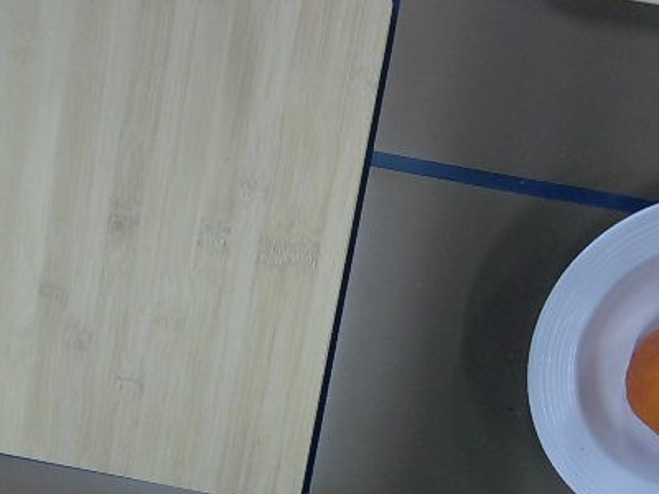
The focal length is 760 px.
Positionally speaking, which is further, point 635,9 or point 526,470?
point 526,470

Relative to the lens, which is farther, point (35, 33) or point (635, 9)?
point (35, 33)

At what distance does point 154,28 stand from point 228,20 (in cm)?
4.6

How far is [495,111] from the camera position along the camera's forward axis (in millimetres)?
475

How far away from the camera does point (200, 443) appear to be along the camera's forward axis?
1.677 ft

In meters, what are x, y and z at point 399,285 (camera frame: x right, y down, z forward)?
(0.046, 0.025, 0.495)

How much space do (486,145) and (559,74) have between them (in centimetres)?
6.1

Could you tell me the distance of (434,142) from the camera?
481mm

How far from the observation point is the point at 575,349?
46.3 cm

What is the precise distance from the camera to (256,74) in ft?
1.57

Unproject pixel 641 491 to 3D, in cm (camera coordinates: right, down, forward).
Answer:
(20.3, 15.9, 47.7)

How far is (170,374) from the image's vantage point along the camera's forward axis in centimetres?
50.7

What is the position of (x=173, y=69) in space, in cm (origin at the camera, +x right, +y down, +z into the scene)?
(-9.5, -10.9, 48.3)

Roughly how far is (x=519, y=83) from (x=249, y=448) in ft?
0.97

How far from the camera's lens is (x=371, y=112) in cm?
47.6

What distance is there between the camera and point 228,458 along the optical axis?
0.51 metres

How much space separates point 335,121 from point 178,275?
0.14 meters

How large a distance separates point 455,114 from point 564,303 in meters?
0.14

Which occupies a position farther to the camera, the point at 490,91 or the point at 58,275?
the point at 58,275

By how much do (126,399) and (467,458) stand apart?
23.3cm

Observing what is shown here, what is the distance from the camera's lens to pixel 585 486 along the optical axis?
47.5cm
